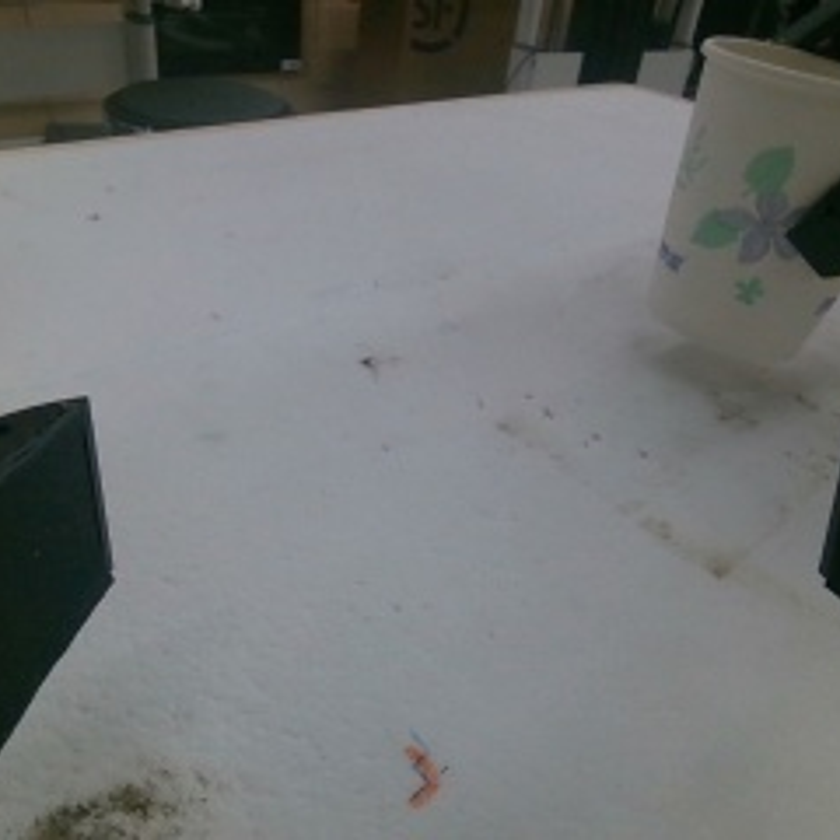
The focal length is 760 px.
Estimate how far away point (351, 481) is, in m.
0.20
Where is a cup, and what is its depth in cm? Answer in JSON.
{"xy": [796, 113], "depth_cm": 20.0}
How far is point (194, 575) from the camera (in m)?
0.17
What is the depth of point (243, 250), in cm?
30.8
